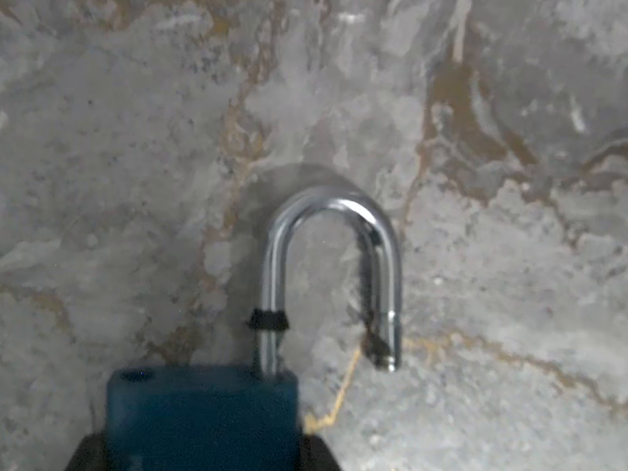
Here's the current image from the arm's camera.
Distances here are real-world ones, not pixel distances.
est. distance point <246, 239> to point <368, 115> - 4cm
depth reading for point <254, 402> - 9cm
point <566, 1> depth value - 12cm
